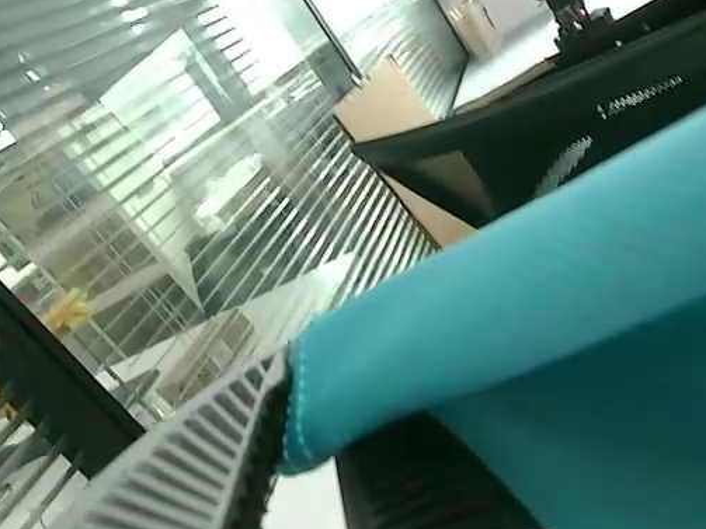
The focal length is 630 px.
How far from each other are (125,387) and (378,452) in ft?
2.477

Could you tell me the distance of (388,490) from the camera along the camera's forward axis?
0.094m

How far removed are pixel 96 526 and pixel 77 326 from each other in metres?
0.760

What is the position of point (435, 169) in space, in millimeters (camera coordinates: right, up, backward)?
(92, 107, -707)

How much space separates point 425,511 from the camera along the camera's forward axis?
8.9 cm

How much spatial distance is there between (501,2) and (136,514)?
7.914 ft

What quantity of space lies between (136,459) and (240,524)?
0.059 feet

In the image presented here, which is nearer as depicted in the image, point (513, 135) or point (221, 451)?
point (221, 451)

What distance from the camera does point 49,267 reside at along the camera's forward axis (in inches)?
30.66

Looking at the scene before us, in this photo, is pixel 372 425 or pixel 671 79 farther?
pixel 671 79

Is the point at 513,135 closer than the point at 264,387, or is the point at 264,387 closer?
the point at 264,387

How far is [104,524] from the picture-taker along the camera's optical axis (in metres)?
0.082

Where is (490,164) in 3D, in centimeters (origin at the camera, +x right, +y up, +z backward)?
(14.6, 10.6, -67.5)

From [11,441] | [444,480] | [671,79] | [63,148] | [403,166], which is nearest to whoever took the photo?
[444,480]

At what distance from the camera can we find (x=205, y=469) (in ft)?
0.306

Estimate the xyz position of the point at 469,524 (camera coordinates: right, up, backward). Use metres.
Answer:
(0.015, -0.034, -0.085)

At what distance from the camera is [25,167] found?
814 mm

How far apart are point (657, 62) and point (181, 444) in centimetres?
50.6

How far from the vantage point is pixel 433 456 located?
0.330 feet

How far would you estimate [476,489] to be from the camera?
9.2 centimetres

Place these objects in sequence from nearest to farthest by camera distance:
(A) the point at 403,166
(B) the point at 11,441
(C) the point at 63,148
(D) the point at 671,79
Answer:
(D) the point at 671,79, (B) the point at 11,441, (A) the point at 403,166, (C) the point at 63,148

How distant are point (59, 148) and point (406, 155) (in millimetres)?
498

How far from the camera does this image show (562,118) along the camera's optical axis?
0.584m
